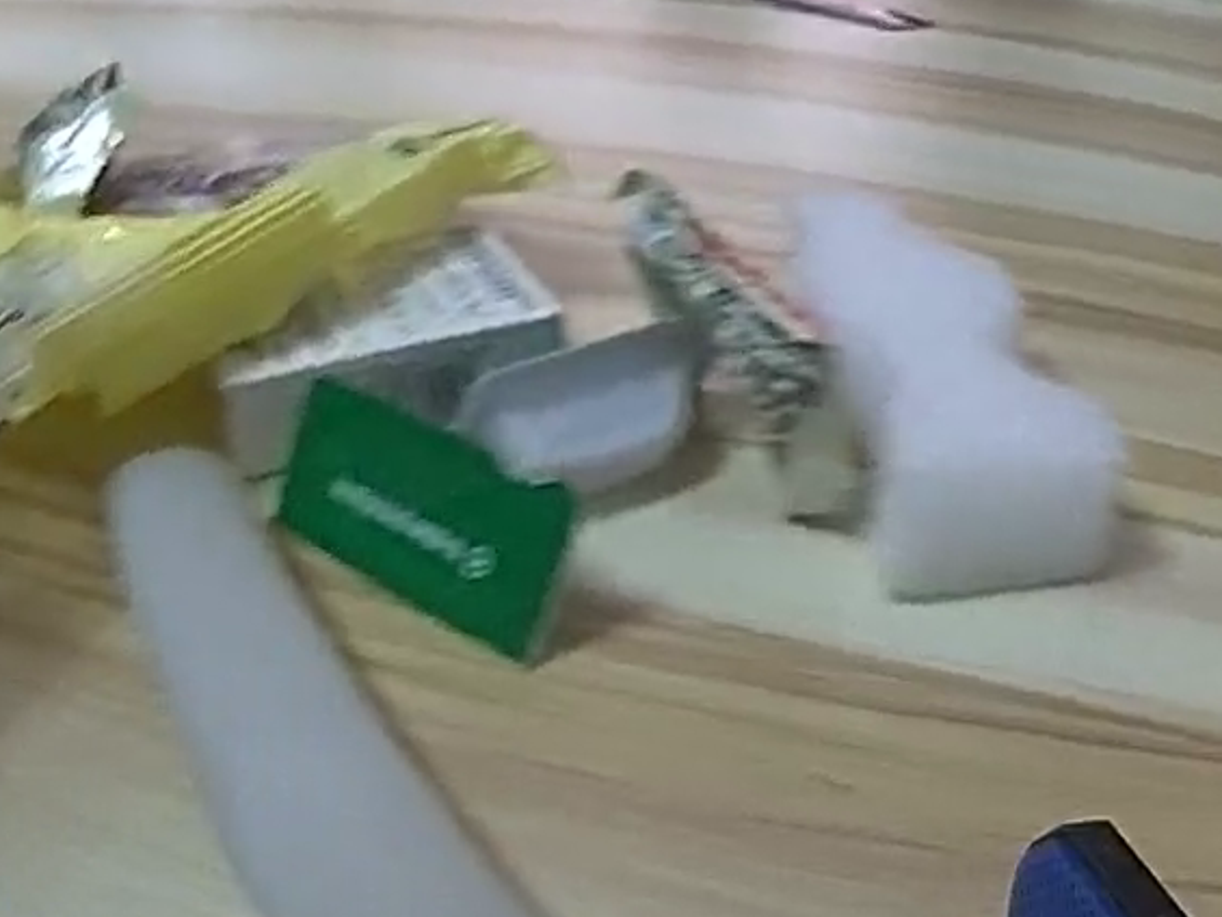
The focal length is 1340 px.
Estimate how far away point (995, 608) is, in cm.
16.9
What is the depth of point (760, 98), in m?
0.335
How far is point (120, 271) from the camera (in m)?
0.196
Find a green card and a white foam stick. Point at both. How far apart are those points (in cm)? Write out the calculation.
Green card: at (396, 494), depth ≈ 17.7 cm
White foam stick: at (373, 885), depth ≈ 12.5 cm
Difference in the image plane ≈ 3.6 cm
Depth difference = 17.7 − 12.5 = 5.2 cm
Distance = √(difference in the image plane² + depth difference²) = √(3.6² + 5.2²) = 6.3 cm
